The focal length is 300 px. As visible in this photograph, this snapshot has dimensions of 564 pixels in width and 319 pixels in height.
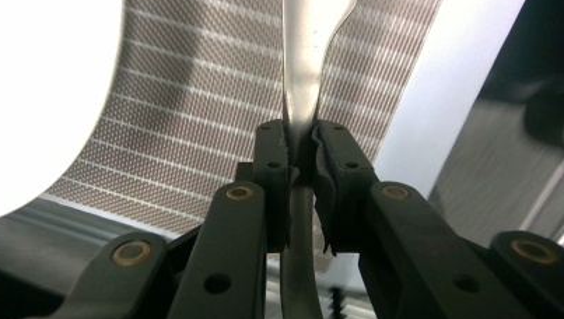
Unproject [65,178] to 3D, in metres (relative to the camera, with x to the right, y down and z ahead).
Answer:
(-0.113, 0.010, 0.156)

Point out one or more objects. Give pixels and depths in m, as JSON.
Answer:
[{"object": "round white plate", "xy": [30, 95], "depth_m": 0.127}, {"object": "metal utensil handle", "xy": [302, 95], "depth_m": 0.098}]

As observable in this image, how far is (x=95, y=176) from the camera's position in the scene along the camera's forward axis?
155 mm

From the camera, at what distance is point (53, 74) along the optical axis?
0.122 metres

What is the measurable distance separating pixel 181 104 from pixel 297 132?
68 millimetres

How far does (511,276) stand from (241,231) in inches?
2.01

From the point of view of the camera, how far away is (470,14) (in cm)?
12.5

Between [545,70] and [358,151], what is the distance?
0.110 metres

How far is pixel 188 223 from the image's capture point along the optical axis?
0.161m

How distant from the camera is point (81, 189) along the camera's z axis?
0.157m

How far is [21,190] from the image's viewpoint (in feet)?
0.414

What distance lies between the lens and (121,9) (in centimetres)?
10.0

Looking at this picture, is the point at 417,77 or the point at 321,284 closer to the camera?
the point at 417,77

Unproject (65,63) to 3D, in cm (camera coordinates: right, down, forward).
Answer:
(-8.6, -3.8, 11.9)

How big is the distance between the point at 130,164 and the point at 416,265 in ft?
0.463

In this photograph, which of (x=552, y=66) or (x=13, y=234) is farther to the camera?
(x=13, y=234)

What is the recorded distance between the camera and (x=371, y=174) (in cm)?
8.0

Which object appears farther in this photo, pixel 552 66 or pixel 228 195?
pixel 552 66
